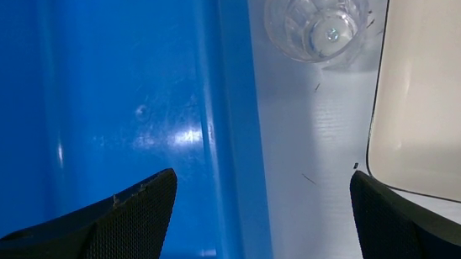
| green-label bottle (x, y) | not in frame |
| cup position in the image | (318, 6) |
